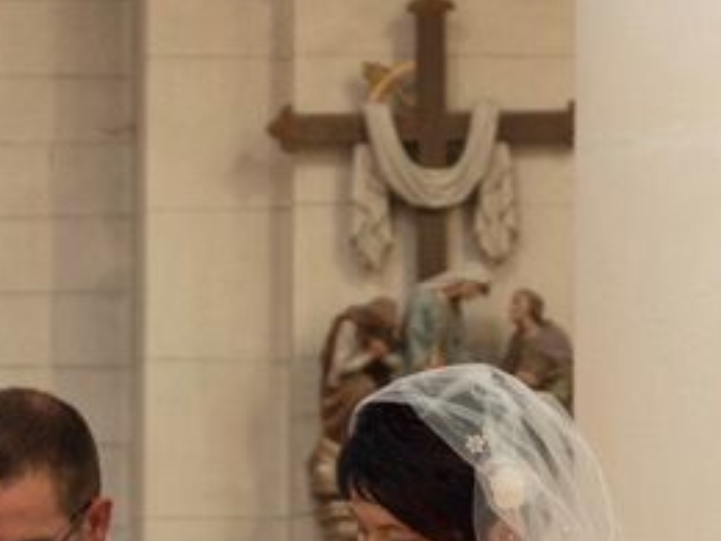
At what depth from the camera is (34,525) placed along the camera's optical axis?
580 centimetres

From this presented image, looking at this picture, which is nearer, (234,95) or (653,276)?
(653,276)

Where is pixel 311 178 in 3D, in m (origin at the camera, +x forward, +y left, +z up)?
(12.20, 0.12, 0.22)

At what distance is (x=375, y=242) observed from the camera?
1205 cm

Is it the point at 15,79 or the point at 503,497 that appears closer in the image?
the point at 503,497

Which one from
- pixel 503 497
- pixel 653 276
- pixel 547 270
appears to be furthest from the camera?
pixel 547 270

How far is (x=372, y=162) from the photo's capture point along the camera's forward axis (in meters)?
12.1

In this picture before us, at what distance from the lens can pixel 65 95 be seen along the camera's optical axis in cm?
1300

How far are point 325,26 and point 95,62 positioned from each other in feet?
3.28

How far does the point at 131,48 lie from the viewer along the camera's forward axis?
42.6 ft

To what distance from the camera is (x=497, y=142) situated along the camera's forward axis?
1209 cm

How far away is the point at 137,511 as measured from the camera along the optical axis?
496 inches

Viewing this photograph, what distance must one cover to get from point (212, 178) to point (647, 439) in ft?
17.6

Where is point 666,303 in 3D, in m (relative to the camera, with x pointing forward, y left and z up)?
(7.14, -0.44, -0.05)

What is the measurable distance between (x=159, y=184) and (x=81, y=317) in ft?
2.15

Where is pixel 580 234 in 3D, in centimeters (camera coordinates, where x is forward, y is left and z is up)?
(734, -32, 5)

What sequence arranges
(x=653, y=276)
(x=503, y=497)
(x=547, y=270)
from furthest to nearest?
(x=547, y=270) → (x=653, y=276) → (x=503, y=497)

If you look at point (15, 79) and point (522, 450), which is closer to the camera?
point (522, 450)

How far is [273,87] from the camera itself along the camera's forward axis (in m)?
12.4

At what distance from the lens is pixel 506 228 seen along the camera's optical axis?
12.1 metres

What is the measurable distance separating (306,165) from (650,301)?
5.08 metres

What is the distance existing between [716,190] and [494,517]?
1.58m

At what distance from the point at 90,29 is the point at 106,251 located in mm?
586
